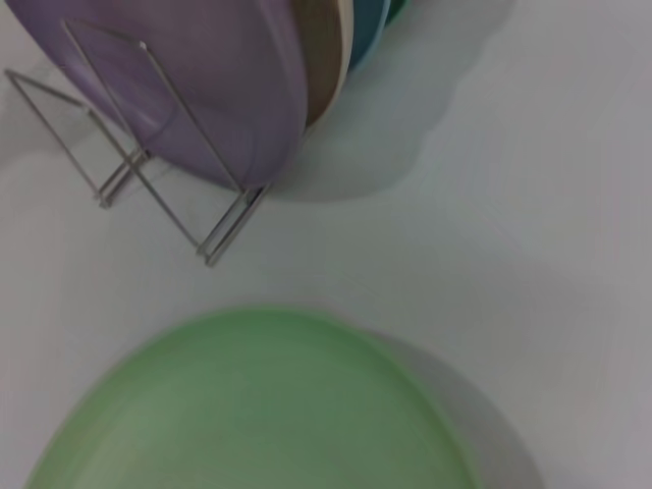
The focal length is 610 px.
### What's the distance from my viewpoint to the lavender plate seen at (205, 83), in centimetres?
It's 29.4 cm away.

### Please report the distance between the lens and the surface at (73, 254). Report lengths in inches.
Close to 13.2 in.

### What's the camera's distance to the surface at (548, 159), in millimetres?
Depth: 302 mm.

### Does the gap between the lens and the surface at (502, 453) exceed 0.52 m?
no

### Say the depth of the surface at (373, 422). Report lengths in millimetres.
Roughly 243 mm.

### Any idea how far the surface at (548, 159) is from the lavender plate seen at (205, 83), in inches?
approx 6.7 in

